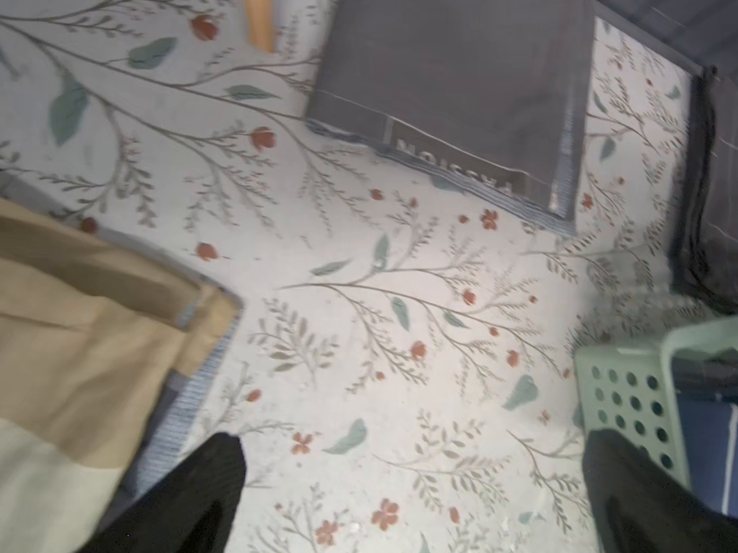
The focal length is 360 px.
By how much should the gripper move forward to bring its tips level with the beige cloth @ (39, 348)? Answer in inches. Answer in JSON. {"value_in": 2.3}
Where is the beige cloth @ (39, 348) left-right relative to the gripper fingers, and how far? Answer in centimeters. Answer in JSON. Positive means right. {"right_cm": -16.2}
